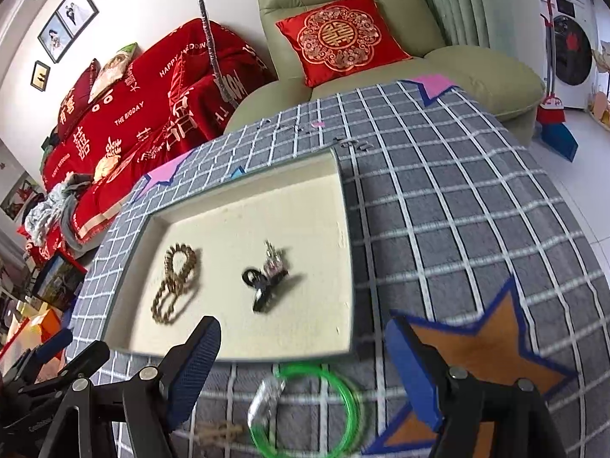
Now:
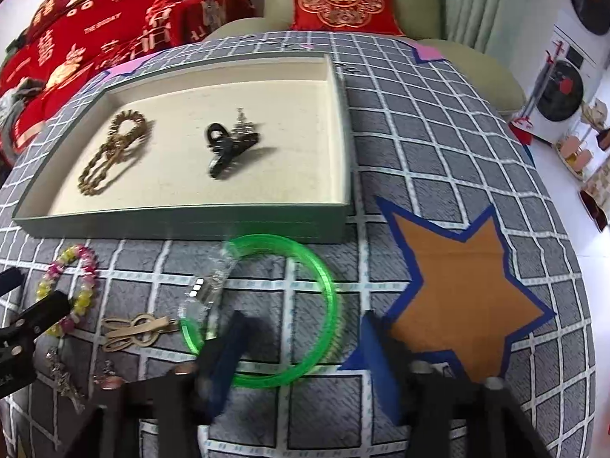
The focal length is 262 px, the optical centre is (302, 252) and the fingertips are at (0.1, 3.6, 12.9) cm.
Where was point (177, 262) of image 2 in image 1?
[242, 384]
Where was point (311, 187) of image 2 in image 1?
[333, 319]
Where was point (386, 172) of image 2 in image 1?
[401, 279]
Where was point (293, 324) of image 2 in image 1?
[327, 426]
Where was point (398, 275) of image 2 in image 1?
[408, 381]
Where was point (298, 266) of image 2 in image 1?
[329, 384]
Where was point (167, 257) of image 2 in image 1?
[235, 380]
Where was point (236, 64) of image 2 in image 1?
[257, 178]
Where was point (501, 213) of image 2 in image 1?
[522, 282]
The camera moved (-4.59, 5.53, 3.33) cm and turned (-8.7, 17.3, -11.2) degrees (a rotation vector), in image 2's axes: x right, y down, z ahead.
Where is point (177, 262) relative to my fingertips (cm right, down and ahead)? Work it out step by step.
In image 1: (242, 384)
Lens distortion: too large to triangulate
Depth by eye ≈ 13.9 cm
Right of the camera ≈ -7.2 cm
Down from the camera ≈ 0.6 cm
From the fingertips = (right, down, depth) - fingertips = (-7.2, 0.6, 13.9) - (0.1, 3.6, 12.9) = (-7.3, -3.0, 1.0) cm
Between the fingers? no
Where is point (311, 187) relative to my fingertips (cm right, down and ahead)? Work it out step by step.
In image 1: (333, 319)
Lens distortion: small
With the camera's turn undone = (333, 319) rotated by (8.7, -17.3, 11.2) degrees = (244, 276)
Parallax in y = 276 - 187 = 89 px
Pixels from centre = 276 - 252 = 24 px
Depth = (focal length * move down - pixels from centre * move ahead) / parallax = (262 * 5.53 - 24 * 3.33) / 89 = (1448.86 - 79.92) / 89 = 1368.94 / 89 = 15.4 cm
Right of the camera = (x - centre x) * depth / focal length = (311 - 302) * 15.4 / 262 = 0.5 cm
Down from the camera = (y - centre y) * depth / focal length = (187 - 252) * 15.4 / 262 = -3.8 cm
From the fingertips = (right, down, depth) - fingertips = (0.5, -3.8, 15.4) - (0.1, 3.6, 12.9) = (0.4, -7.4, 2.5) cm
Between the fingers? no
